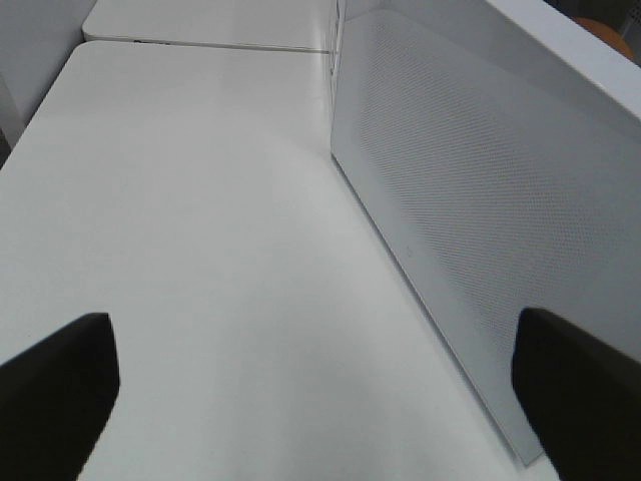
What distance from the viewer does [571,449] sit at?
9.9cm

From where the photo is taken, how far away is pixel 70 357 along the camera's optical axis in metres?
0.099

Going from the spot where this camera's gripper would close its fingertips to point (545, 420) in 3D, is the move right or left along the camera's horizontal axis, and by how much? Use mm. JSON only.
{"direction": "right", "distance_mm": 49}

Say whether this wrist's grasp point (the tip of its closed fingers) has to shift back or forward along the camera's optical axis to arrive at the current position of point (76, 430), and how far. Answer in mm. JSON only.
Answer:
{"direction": "back", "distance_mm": 19}

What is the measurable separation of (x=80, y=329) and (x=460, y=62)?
0.259 metres

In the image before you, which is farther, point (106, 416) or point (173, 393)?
point (173, 393)

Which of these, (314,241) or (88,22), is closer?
(314,241)

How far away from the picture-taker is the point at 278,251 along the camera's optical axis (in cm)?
44.4

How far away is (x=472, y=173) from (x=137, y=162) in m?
0.353

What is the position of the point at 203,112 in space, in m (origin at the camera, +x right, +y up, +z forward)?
(-0.134, 0.123, 0.578)

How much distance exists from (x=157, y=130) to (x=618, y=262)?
47.0cm

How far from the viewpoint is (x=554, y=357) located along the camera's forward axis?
10.4 centimetres

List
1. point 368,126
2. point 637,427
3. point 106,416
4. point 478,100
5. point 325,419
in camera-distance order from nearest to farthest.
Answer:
point 637,427, point 106,416, point 478,100, point 325,419, point 368,126

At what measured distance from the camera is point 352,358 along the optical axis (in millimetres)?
376

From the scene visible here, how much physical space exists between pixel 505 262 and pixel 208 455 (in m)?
0.226

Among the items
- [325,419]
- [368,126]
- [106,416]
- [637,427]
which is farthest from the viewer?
[368,126]

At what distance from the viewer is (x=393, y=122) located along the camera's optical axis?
389 mm

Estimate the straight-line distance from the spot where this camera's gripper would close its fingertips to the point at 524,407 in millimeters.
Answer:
50

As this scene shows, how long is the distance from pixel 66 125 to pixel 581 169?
0.521m

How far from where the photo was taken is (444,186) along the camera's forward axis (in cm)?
34.0

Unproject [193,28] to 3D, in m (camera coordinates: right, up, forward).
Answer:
(-0.178, 0.271, 0.711)

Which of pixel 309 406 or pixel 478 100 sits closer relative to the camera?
pixel 478 100

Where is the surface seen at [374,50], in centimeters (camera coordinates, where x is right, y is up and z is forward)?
(4.4, 13.5, 39.8)

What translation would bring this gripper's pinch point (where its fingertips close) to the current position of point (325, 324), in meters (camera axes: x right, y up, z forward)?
(0.005, -0.053, 0.275)

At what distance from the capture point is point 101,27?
2.309 ft

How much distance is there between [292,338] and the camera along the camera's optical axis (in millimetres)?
386

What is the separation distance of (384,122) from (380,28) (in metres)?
0.072
